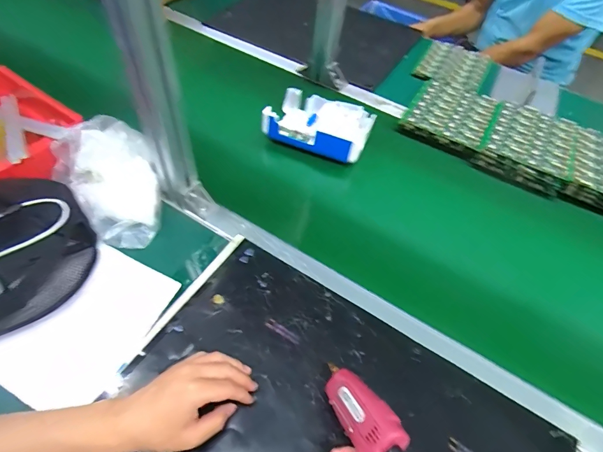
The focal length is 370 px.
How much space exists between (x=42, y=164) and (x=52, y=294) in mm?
206

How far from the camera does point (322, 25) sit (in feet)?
2.399

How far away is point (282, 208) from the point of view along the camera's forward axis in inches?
34.58

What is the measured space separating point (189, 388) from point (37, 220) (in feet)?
1.125

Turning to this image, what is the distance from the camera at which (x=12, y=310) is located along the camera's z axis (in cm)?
45.4

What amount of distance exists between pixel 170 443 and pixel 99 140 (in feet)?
1.405

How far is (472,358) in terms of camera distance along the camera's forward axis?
0.498 metres

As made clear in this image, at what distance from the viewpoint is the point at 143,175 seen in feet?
1.816

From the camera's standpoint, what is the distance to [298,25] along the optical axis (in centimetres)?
118.0

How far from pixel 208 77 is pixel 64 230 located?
2.353ft

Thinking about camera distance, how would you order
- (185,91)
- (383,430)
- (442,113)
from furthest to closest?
(185,91), (442,113), (383,430)

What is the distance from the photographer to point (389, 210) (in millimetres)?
871

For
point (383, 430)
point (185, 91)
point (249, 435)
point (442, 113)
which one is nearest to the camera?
point (383, 430)

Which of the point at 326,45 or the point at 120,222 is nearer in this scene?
the point at 120,222

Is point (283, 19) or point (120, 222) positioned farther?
point (283, 19)

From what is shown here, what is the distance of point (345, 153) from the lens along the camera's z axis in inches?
25.40

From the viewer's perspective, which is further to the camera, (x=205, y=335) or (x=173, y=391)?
(x=205, y=335)

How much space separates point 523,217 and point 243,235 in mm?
698

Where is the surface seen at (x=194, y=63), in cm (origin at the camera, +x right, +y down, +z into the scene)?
(-29.4, -44.8, 101.3)

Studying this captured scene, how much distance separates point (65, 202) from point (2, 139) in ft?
0.472

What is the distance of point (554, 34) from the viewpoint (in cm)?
100.9

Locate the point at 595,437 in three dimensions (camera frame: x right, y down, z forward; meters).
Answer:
(0.342, 0.247, 0.430)

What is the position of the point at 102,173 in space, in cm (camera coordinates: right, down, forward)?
(-30.5, -8.1, 56.4)
